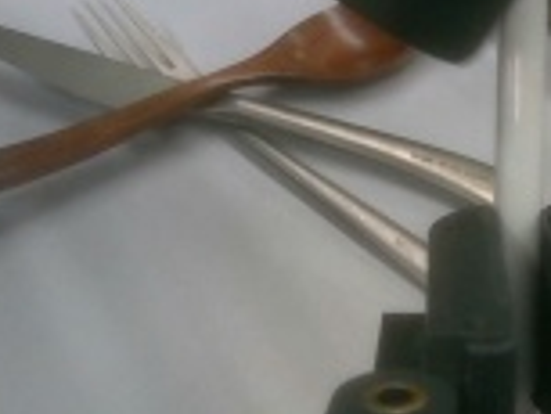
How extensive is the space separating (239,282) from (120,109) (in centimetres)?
7.8

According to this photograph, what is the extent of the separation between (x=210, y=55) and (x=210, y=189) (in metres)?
0.065

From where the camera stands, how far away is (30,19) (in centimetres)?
34.9

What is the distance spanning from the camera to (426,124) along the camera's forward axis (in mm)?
282

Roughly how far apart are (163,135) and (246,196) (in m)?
0.043

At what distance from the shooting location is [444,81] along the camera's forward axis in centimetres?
29.2

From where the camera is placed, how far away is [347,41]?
29.1 centimetres

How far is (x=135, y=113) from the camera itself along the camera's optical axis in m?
0.289

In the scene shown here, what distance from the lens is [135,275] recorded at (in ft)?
0.881

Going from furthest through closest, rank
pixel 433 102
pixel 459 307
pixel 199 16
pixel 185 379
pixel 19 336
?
pixel 199 16 → pixel 433 102 → pixel 19 336 → pixel 185 379 → pixel 459 307

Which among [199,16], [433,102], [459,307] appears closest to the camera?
[459,307]

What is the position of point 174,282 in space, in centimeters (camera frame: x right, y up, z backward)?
(-3.1, -2.4, -26.4)

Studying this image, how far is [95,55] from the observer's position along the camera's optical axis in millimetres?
314

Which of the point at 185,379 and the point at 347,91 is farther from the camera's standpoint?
the point at 347,91

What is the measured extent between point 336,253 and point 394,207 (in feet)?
0.085

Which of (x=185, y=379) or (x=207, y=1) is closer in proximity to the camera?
(x=185, y=379)

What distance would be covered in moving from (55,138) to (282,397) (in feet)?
0.394

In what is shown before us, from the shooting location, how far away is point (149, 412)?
241 mm

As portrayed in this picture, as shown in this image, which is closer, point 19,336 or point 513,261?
point 513,261

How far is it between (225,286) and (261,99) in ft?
0.252

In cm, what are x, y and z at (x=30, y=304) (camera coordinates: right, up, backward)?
(-7.5, -3.1, -27.0)

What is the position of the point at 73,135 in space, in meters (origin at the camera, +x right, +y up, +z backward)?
(-0.066, 0.024, -0.286)

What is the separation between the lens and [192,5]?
33.9 centimetres
